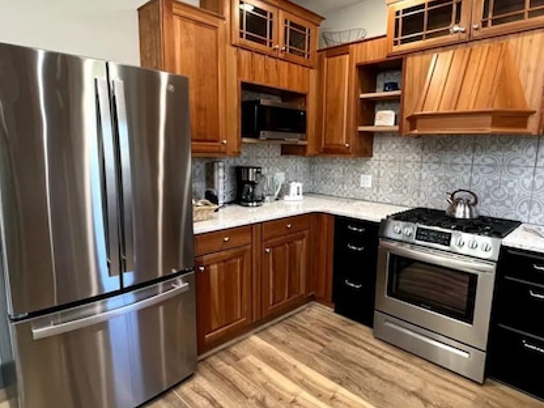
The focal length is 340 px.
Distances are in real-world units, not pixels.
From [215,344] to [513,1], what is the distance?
9.93ft

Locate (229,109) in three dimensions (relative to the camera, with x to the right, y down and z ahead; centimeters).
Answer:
(-31, -71, 261)

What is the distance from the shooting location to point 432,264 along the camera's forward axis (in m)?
2.22

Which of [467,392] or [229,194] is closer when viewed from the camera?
[467,392]

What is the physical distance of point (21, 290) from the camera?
1.56 meters

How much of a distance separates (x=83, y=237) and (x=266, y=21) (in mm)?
2130

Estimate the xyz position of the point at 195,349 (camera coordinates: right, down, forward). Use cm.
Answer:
(-47, 92, 221)

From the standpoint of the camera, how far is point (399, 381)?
2.13m

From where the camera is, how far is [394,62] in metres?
2.76

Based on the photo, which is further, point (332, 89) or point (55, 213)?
point (332, 89)

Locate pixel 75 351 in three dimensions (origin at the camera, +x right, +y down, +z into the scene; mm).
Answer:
(-919, 695, 1702)

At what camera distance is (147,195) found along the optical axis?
183cm

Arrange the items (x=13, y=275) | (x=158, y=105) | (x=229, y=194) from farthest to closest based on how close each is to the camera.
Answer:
(x=229, y=194) > (x=158, y=105) > (x=13, y=275)

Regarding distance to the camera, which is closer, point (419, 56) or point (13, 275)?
point (13, 275)

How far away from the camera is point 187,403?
6.59 ft

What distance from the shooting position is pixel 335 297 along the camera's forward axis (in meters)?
2.97

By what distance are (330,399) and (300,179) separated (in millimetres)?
2236

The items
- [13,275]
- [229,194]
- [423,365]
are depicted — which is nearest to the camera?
[13,275]

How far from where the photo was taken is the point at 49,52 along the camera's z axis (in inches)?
59.2

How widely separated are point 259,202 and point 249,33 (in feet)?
4.50

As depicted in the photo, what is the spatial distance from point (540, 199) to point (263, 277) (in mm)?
2067

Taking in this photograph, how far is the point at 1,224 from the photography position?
150 centimetres

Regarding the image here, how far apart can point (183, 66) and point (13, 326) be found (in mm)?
1722
